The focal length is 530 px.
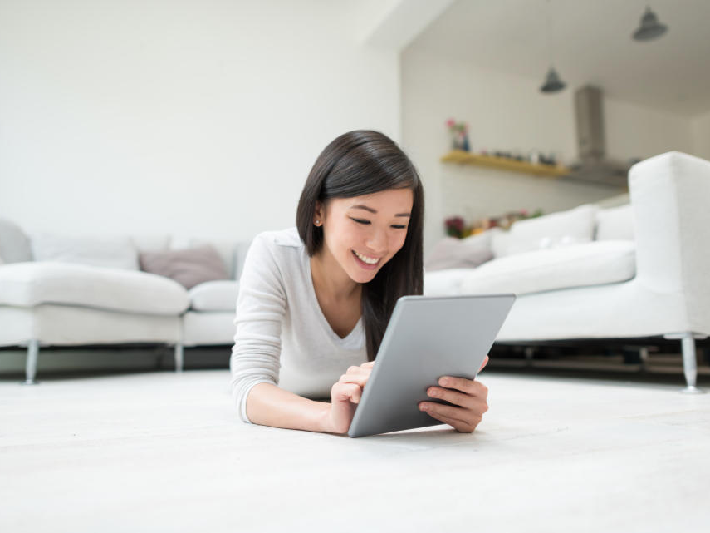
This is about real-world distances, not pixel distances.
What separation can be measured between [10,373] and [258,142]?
2.44m

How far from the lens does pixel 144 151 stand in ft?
13.5

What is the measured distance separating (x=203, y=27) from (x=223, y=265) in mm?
2103

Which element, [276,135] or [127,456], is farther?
[276,135]

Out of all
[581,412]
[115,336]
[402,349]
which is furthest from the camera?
[115,336]

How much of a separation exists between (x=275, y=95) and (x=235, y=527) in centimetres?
448

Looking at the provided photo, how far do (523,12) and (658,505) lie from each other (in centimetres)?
527

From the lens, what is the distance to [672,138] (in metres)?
7.10

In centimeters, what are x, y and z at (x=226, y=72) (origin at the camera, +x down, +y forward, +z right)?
(-161, 446, -107)

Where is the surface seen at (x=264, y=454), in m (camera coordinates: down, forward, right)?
(0.27, 0.77, -0.13)

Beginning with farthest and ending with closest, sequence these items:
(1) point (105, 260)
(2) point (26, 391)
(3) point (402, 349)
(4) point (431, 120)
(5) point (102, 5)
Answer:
(4) point (431, 120), (5) point (102, 5), (1) point (105, 260), (2) point (26, 391), (3) point (402, 349)

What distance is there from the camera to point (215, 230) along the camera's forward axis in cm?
427

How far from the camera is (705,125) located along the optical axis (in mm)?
7220

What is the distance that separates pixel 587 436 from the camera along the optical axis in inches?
35.0

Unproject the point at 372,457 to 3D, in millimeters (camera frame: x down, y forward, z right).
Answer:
(265, 740, 24)

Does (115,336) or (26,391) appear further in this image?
(115,336)

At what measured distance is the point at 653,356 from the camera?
417cm

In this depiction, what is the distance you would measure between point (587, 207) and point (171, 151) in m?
3.05

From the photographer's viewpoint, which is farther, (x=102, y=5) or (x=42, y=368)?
(x=102, y=5)

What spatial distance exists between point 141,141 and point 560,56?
4.39 metres

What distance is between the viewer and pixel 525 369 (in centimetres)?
290

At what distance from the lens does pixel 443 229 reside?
17.8 ft

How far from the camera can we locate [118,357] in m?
3.70
